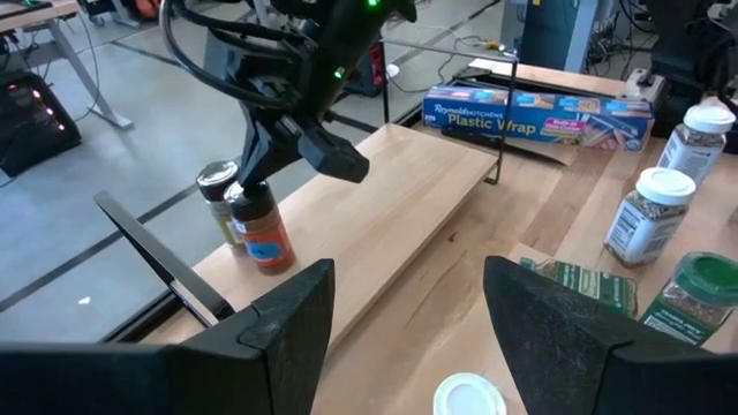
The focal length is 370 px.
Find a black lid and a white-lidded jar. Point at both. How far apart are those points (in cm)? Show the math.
Black lid: at (216, 178), depth ≈ 37.1 cm
White-lidded jar: at (654, 206), depth ≈ 36.4 cm
Offset in the image plane ≈ 43.5 cm
Depth offset = 37.1 − 36.4 = 0.7 cm
Straight-line distance = √(offset in the image plane² + depth offset²) = √(43.5² + 0.7²) = 43.5 cm
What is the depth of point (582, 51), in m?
1.943
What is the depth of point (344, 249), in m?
0.426
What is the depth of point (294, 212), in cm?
48.0
